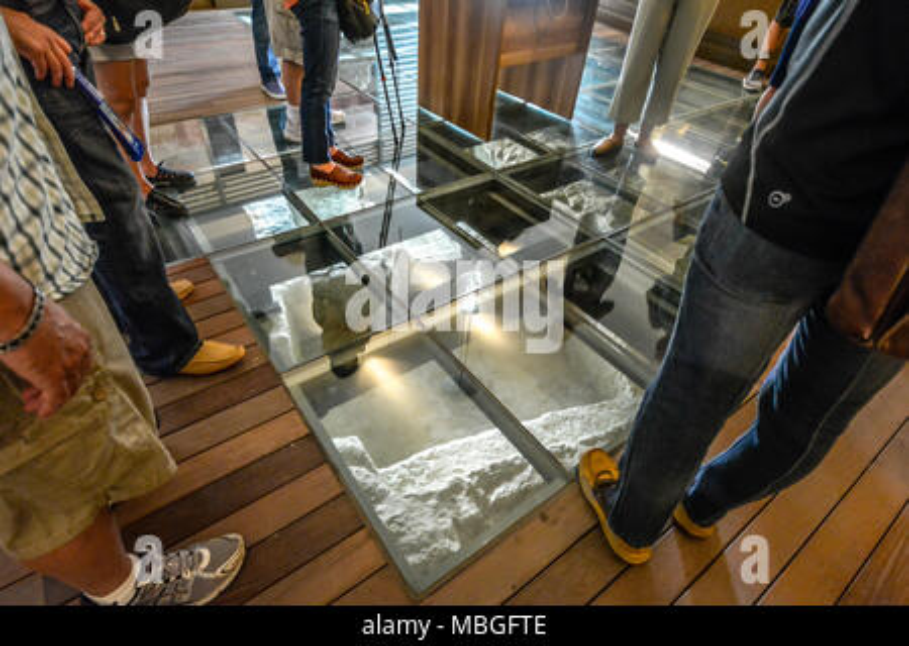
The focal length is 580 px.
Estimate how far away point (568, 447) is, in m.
1.595
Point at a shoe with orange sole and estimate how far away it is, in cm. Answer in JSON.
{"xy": [602, 479], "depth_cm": 139.5}
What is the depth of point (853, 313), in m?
0.744
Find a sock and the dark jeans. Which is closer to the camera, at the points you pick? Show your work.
Sock: at (122, 590), depth ≈ 107.9 cm
Dark jeans: at (120, 227), depth ≈ 123.3 cm
Compare the depths: 107.9 < 123.3
Answer: sock
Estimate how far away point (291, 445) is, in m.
1.469
